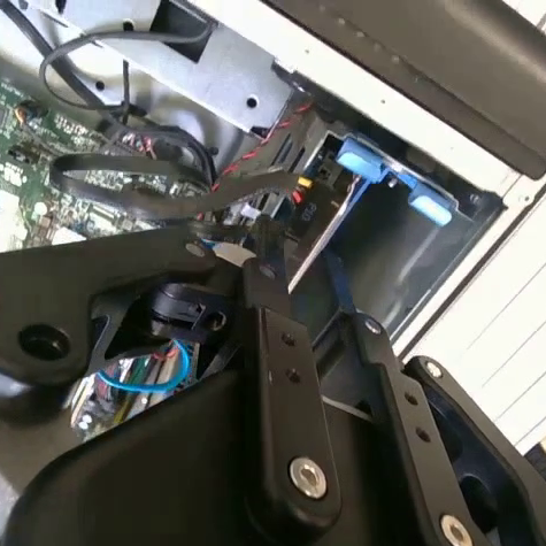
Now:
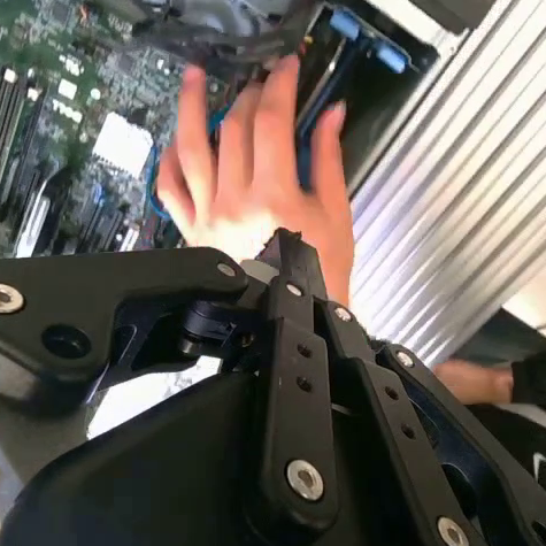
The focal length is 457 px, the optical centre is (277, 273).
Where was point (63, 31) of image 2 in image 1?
[0, 136]
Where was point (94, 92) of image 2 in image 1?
[40, 206]
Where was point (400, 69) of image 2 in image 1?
[445, 220]
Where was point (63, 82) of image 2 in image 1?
[2, 193]
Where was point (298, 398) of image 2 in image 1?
on the gripper
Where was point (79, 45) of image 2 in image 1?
[19, 151]
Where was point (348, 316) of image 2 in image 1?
moved
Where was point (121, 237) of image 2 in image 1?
hidden
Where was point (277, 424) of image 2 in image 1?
on the gripper
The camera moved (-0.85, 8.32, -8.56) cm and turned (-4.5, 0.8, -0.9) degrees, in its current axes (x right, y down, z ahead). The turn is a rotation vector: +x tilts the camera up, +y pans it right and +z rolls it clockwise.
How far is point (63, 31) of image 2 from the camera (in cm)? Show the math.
Same point in image 1: (0, 136)
Lens distortion: small
Corrected for the turn = (0, 136) rotated by (4.5, -0.8, 0.9) degrees = (-14, 90)
Shift in x = -14 - 63 = -77 px
Pixels from centre = -14 - 277 = -291 px
Depth = (focal length × move right - pixels from centre × move ahead) / shift = (457 × (-0.85) - (-291) × (-8.56)) / (-77) = (-388.45 - 2490.96) / (-77) = -2879.41 / (-77) = 37.4 cm
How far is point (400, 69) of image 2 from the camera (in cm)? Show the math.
Same point in image 1: (445, 220)
Lens distortion: small
Corrected for the turn = (445, 220) rotated by (4.5, -0.8, 0.9) degrees = (441, 186)
Shift in y = 186 - 69 = 117 px
Pixels from centre = 186 - 273 = -87 px
Depth = (focal length × move down - pixels from centre × move ahead) / shift = (457 × 8.32 - (-87) × (-8.56)) / 117 = (3802.24 - 744.72) / 117 = 3057.52 / 117 = 26.1 cm
